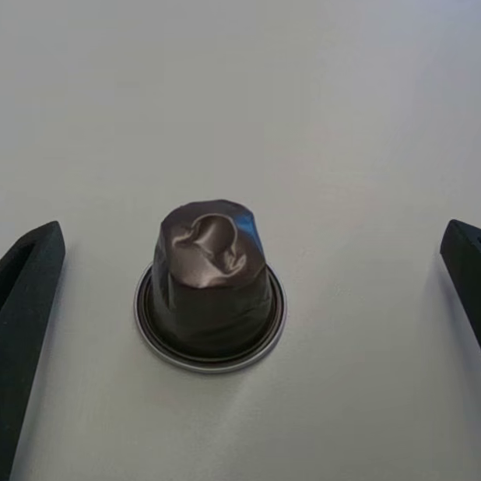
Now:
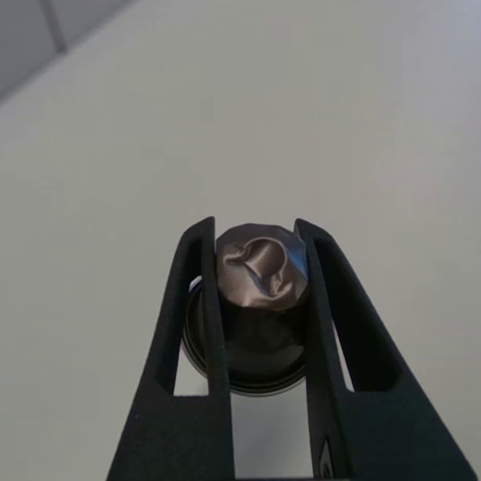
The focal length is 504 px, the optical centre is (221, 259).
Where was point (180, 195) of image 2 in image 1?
[31, 107]
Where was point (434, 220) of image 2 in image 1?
[351, 136]
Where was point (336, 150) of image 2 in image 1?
[235, 54]
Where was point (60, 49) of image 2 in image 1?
out of view
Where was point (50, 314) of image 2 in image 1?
out of view
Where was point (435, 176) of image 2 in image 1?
[352, 85]
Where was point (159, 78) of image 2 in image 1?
out of view
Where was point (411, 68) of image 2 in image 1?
out of view
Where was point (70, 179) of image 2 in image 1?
out of view
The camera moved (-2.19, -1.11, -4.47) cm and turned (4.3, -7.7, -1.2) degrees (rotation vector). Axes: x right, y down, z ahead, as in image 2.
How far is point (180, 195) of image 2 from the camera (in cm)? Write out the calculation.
In image 1: (31, 107)
Lens distortion: small
Without the rotation = (31, 107) rotated by (-4.3, 7.7, 1.2) degrees = (111, 150)
Shift in x = 111 - 180 = -69 px
Pixels from centre = 111 - 221 = -110 px
Depth = (focal length * move right - pixels from centre * move ahead) / shift = (504 * (-2.19) - (-110) * (-4.47)) / (-69) = (-1103.76 - 491.7) / (-69) = -1595.46 / (-69) = 23.1 cm
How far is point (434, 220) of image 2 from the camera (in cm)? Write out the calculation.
In image 1: (351, 136)
Lens distortion: small
Without the rotation = (351, 136) rotated by (-4.3, 7.7, 1.2) degrees = (426, 174)
Shift in y = 174 - 220 = -46 px
Pixels from centre = 174 - 259 = -85 px
Depth = (focal length * move down - pixels from centre * move ahead) / shift = (504 * (-1.11) - (-85) * (-4.47)) / (-46) = (-559.44 - 379.95) / (-46) = -939.39 / (-46) = 20.4 cm
